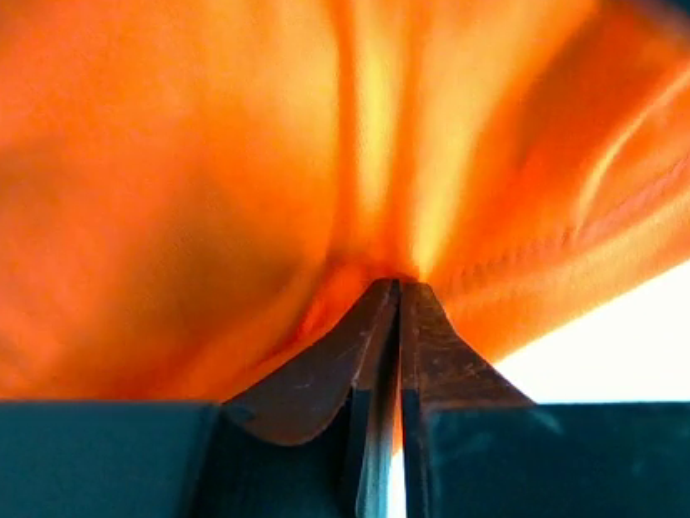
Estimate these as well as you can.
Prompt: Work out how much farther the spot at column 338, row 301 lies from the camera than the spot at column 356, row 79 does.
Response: 3.2 centimetres

